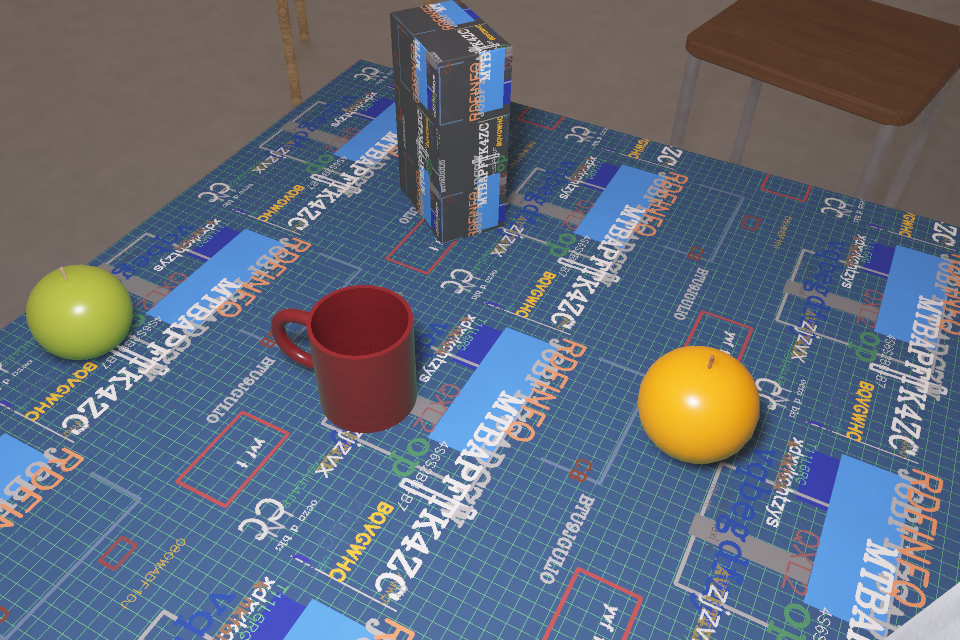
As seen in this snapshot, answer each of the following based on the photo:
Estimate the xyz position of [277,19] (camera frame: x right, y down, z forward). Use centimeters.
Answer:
(-64.1, -95.1, 264.2)

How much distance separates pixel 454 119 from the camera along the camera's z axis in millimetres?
644

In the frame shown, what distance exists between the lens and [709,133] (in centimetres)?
220.6

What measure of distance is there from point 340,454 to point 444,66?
0.288 meters

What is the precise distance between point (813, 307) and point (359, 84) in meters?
0.534

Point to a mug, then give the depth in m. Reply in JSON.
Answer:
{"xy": [357, 331], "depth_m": 0.601}

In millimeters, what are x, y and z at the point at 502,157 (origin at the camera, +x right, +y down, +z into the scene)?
(19, -135, 692)

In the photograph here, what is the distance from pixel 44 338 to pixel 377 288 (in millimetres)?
237

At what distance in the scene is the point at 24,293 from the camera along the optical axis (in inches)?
67.82

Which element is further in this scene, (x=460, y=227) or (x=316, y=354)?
(x=460, y=227)

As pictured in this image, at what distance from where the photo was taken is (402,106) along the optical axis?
27.78 inches

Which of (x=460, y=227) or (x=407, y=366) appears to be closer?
(x=407, y=366)

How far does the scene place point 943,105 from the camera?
2330 mm

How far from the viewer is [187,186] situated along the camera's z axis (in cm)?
199.8

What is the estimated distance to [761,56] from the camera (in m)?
1.541

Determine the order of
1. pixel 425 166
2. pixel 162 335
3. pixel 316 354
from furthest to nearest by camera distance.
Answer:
pixel 425 166 > pixel 162 335 > pixel 316 354

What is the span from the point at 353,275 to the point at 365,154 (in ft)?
0.591

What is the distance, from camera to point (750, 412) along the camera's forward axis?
0.525 meters
